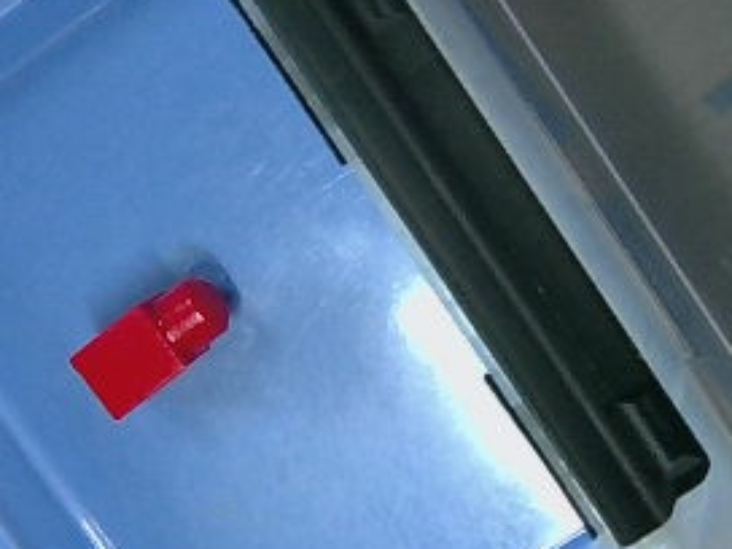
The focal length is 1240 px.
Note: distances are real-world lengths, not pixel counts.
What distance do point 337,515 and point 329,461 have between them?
0.023 metres

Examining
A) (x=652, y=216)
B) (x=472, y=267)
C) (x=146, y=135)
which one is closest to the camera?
(x=472, y=267)

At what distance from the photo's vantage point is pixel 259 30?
33.1 cm

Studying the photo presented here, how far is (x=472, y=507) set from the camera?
0.512 m

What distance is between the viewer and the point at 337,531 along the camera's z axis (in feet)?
1.723

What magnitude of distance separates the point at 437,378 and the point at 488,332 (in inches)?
7.28

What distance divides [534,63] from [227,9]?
0.123 m

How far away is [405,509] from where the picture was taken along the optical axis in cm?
51.8

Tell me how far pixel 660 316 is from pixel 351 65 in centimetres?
21.4

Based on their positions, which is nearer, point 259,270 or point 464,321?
point 464,321

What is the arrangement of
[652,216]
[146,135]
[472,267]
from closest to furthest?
[472,267] → [652,216] → [146,135]

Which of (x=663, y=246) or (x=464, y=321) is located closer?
(x=464, y=321)

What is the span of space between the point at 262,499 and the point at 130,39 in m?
0.195

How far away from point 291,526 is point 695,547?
0.233 m

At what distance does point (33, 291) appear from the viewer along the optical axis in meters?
0.531

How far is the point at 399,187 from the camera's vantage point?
0.319m

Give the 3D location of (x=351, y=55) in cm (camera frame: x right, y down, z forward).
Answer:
(-0.4, -5.6, 31.6)

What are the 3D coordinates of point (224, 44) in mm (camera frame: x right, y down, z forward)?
(-55, -91, 497)

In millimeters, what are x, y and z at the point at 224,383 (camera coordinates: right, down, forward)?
(-57, 44, 523)

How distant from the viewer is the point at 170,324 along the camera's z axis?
0.494 meters

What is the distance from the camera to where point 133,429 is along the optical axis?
0.535 meters

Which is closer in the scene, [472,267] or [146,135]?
[472,267]

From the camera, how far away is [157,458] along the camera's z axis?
1.755 ft
